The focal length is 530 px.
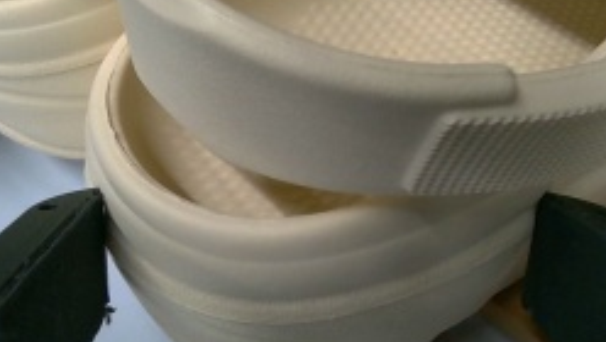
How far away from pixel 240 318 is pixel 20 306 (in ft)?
0.104

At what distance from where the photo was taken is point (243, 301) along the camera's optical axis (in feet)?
0.262

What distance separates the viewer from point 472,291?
9.7 cm

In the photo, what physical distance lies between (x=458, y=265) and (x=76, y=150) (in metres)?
0.108

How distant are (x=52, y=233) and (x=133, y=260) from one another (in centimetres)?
1.6

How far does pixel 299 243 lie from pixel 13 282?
0.038 m

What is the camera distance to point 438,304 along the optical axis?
93 mm

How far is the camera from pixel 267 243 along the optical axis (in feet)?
0.243

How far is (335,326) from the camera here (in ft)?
0.277

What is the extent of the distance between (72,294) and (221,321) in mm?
23

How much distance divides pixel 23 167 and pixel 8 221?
20 mm

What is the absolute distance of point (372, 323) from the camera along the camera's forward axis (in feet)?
0.286

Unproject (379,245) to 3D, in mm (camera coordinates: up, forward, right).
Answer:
(-11, 78, 11)

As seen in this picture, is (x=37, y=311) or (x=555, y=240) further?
(x=555, y=240)

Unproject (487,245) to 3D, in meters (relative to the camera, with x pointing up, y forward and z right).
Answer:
(-0.012, 0.090, 0.030)

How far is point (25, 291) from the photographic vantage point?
64mm

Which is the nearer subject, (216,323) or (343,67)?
(343,67)

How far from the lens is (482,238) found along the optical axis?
88mm

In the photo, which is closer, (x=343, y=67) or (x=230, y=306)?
(x=343, y=67)

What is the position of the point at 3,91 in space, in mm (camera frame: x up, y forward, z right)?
(21, 131, -77)

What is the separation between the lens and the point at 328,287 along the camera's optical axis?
7.9cm
